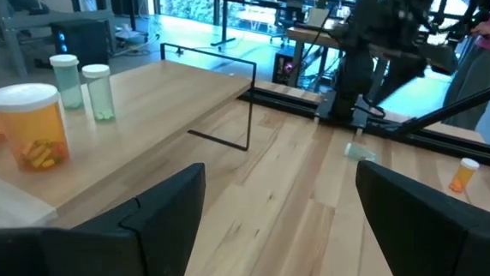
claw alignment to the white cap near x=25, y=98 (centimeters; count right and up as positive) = (-19, +0)
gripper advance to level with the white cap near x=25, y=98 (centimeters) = 11
